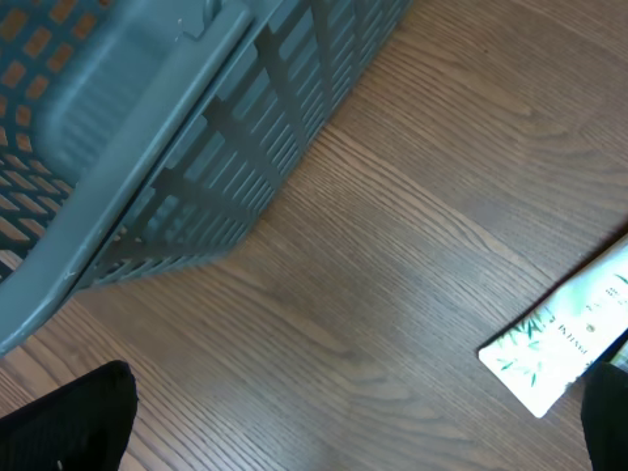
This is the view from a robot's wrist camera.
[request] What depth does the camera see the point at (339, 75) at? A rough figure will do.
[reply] roughly 31 cm
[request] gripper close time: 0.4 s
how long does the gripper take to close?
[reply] it takes 0.4 s to close.
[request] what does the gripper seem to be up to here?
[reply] probably tidying items into a basket
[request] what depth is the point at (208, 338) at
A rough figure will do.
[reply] roughly 41 cm
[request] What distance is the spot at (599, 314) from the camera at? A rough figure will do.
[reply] roughly 33 cm
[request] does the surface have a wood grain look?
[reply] yes, it has a brown wood grain pattern.
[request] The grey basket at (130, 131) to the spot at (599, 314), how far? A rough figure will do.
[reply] roughly 36 cm
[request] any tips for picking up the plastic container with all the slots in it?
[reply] grip it by its thick rim, since that's easier to hold than the slotted sides.
